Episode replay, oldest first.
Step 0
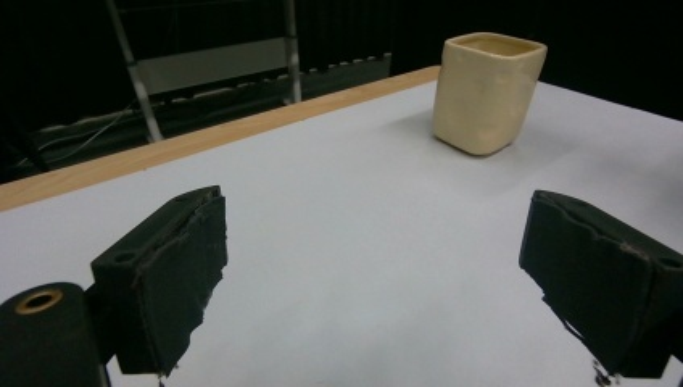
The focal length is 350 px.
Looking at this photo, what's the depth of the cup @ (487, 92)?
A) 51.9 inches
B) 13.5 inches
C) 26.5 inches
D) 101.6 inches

B)

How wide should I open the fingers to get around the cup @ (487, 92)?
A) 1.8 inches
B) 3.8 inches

B)

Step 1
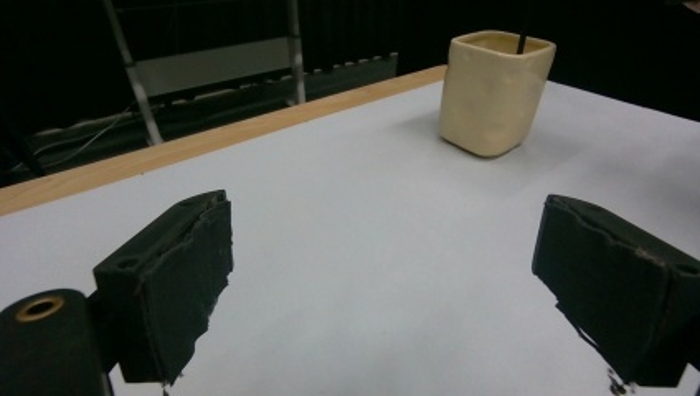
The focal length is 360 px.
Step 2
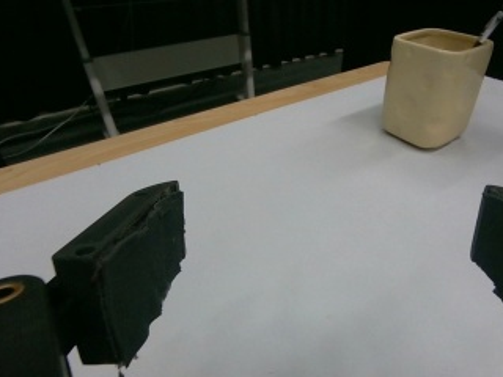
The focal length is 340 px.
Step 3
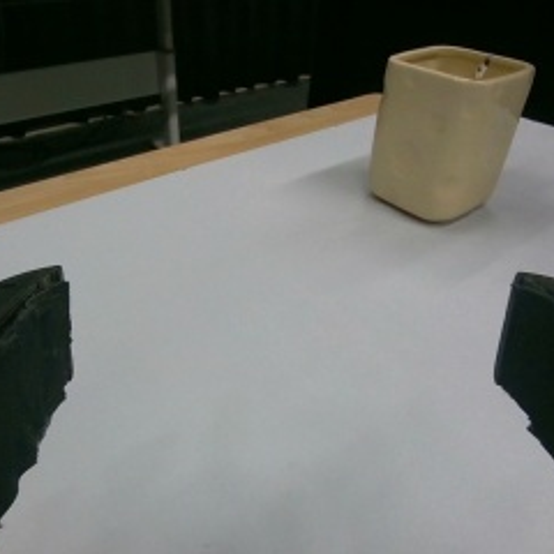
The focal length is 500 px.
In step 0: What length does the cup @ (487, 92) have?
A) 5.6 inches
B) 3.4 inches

A)

